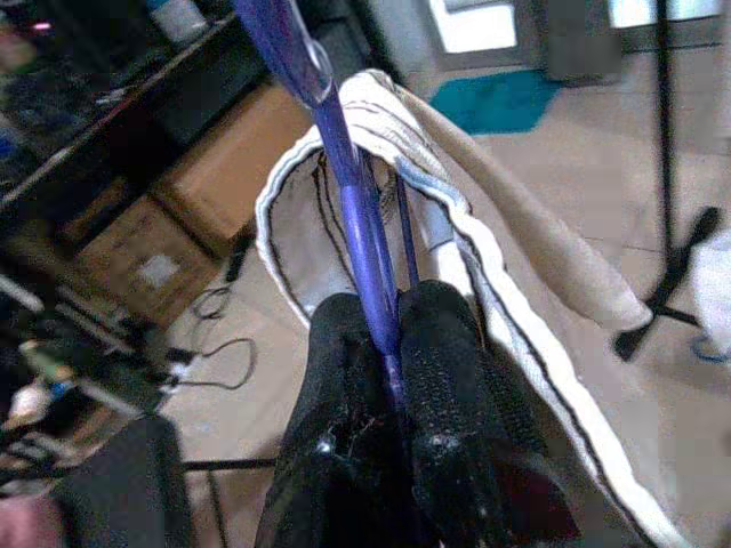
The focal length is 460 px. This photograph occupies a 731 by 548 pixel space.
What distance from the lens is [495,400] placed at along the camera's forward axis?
63mm

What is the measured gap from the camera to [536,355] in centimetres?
8.4

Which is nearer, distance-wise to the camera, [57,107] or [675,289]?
[675,289]

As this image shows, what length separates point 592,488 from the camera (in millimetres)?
72

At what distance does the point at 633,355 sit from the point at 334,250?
821 millimetres

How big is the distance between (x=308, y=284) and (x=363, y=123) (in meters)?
0.05

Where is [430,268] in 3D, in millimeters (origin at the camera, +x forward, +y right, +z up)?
(129, 17, 1)

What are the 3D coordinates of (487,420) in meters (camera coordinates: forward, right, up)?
(0.060, 0.016, -0.019)

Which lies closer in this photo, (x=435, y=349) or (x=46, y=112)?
(x=435, y=349)

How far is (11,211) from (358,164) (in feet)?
3.67

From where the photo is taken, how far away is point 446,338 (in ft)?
0.24

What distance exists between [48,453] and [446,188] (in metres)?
1.50

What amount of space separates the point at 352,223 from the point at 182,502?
0.79 m

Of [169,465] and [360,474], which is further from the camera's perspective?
[169,465]

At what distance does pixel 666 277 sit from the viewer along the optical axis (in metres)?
0.79

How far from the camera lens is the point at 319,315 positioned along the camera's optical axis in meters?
0.09

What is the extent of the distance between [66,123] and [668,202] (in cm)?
129.8

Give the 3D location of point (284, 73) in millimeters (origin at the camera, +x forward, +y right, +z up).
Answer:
(61, -11, 26)

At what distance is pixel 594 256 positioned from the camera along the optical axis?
0.737ft

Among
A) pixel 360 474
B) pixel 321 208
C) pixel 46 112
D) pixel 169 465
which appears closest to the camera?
pixel 360 474

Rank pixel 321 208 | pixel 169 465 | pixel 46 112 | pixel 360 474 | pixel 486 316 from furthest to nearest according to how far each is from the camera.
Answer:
pixel 46 112
pixel 169 465
pixel 321 208
pixel 486 316
pixel 360 474

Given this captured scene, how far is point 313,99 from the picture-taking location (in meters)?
0.07

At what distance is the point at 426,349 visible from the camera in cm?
7.1
